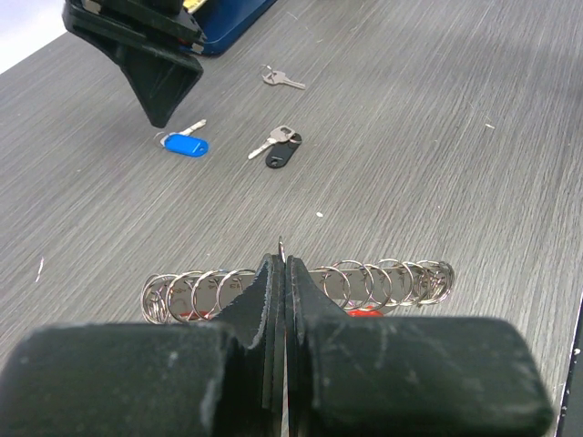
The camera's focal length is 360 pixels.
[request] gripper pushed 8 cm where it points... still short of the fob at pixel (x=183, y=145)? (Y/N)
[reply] Y
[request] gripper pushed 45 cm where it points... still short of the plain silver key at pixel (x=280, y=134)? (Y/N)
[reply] N
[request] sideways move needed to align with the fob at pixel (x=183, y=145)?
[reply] About 4.1 in left, I think.
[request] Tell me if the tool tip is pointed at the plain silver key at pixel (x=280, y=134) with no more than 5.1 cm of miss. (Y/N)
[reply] N
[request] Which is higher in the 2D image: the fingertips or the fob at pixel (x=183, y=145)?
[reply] In the 2D image, the fob at pixel (x=183, y=145) appears higher than the fingertips.
